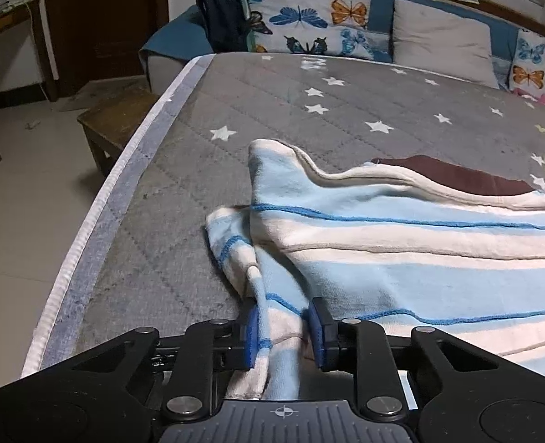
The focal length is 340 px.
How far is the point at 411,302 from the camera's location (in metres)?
0.164

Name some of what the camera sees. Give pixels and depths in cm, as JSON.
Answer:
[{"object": "striped garment", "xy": [422, 254], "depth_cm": 18.5}]

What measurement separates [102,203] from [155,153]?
2.83 inches

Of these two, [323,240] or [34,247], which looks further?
[34,247]

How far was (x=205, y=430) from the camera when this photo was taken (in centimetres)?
5.4

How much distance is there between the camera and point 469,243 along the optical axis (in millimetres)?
192

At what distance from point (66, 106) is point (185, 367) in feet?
7.825

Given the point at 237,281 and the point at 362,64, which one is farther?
the point at 362,64

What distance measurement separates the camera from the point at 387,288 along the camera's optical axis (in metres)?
0.165

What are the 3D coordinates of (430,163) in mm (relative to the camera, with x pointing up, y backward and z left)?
(51, -269, -136)

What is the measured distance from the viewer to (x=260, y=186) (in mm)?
200

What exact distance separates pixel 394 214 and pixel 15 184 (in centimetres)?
177.2

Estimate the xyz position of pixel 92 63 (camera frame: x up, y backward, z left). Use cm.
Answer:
(116.3, -206.8, 133.4)

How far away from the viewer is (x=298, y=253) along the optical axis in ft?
0.577

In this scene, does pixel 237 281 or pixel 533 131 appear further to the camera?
pixel 533 131

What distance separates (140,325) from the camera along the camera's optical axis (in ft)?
0.561

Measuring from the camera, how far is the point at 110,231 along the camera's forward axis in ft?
0.716

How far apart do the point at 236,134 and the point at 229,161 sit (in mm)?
44
